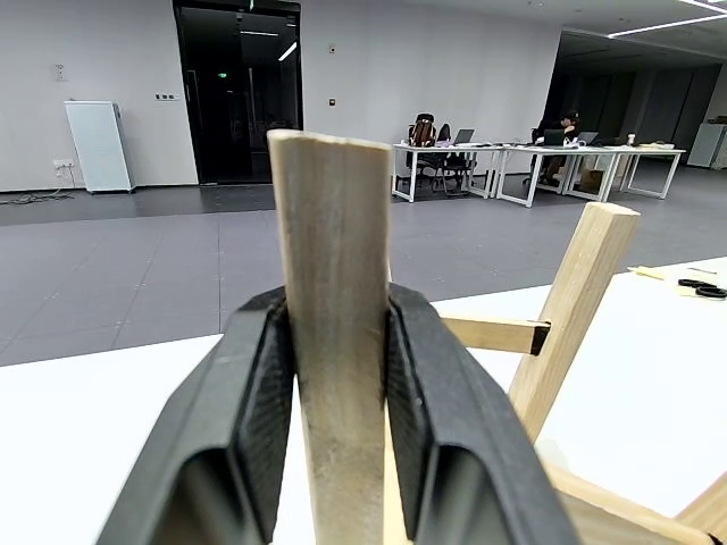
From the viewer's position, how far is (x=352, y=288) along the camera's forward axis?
0.076m

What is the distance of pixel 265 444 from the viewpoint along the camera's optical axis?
0.210 feet

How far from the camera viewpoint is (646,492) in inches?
10.65

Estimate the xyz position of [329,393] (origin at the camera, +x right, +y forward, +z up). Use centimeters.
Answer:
(-0.7, 8.4, -2.6)

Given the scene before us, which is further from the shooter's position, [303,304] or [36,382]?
[36,382]

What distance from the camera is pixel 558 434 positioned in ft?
1.054

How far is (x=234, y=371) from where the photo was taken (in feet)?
0.205

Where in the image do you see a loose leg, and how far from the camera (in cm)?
[334,206], 7.2 cm

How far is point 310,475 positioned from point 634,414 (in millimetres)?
385

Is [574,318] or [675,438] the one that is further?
[675,438]

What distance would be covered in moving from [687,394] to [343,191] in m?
0.486

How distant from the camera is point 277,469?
0.072 m

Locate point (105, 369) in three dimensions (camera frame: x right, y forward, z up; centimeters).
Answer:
(-28.5, 38.5, -9.4)

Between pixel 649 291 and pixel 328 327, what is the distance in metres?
0.722

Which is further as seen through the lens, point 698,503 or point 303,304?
point 698,503

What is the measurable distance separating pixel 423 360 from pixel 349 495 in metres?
0.059

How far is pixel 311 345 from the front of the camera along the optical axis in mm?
80

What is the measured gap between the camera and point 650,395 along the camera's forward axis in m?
0.368
